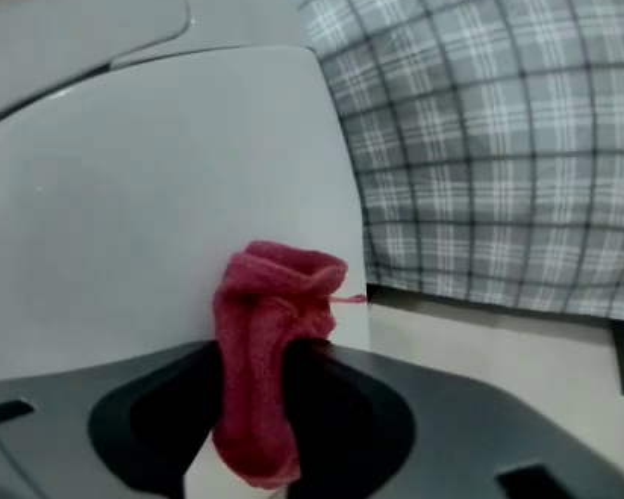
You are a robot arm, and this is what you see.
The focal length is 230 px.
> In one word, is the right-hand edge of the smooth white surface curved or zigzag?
Curved
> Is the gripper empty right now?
No, it's holding a reddish-pink cloth.
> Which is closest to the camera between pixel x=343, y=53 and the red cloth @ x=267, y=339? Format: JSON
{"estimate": "red cloth @ x=267, y=339"}
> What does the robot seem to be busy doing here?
It seems to be wiping a smooth white surface with a cloth.
